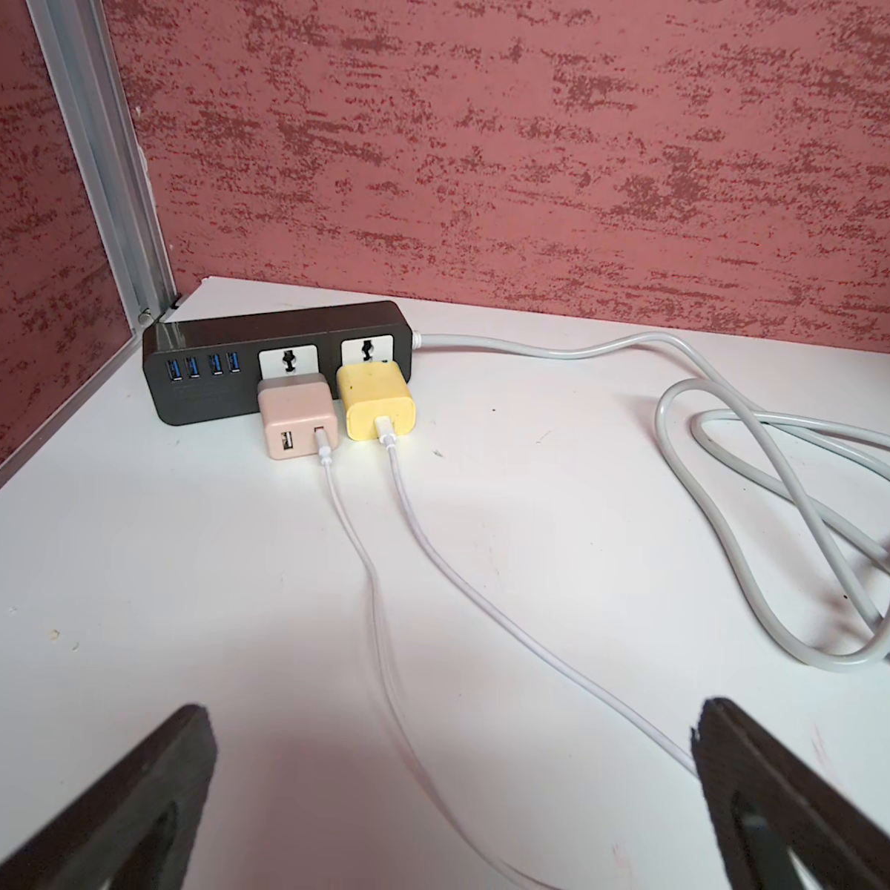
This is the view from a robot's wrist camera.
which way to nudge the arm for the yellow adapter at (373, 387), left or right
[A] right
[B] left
[B]
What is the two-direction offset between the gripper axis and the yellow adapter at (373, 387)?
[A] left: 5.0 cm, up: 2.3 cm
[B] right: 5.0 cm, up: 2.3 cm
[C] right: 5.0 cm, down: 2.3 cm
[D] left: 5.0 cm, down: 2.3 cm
[D]
